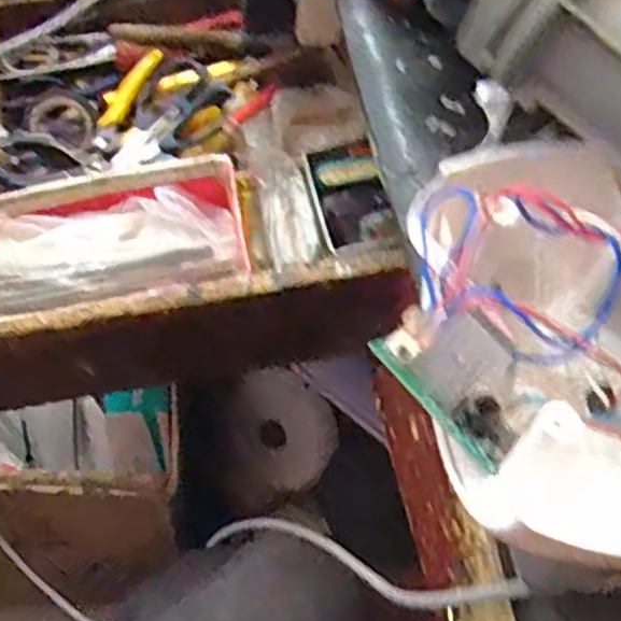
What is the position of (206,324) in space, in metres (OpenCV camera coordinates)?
(-0.081, 0.011, 0.576)

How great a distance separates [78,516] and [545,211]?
809 millimetres

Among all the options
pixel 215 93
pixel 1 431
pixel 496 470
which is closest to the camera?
pixel 496 470

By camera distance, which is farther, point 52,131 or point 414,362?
point 52,131

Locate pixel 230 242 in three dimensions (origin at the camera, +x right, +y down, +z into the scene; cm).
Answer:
(-6.0, -5.0, 56.2)

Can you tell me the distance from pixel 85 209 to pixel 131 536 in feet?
1.742

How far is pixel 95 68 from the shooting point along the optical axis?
28.22 inches

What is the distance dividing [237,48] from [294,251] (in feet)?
0.804

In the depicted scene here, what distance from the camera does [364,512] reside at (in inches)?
35.31

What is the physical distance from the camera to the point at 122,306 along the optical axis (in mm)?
517

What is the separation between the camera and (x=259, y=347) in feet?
1.980

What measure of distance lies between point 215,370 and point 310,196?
0.520 ft

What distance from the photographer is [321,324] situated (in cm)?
59.9

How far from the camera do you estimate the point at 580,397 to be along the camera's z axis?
37.3 cm

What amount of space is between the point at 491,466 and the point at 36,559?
31.75 inches

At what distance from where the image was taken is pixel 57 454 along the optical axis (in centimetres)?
107.2

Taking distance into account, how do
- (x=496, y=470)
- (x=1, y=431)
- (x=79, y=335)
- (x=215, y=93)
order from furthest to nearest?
(x=1, y=431) → (x=215, y=93) → (x=79, y=335) → (x=496, y=470)

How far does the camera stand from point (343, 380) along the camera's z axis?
2.907 ft

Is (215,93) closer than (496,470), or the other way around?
(496,470)

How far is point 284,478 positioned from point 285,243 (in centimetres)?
46.4

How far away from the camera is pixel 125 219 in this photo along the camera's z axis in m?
0.574

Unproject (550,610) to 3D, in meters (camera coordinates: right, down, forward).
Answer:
(0.106, 0.134, 0.345)

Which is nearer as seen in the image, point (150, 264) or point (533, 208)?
point (533, 208)
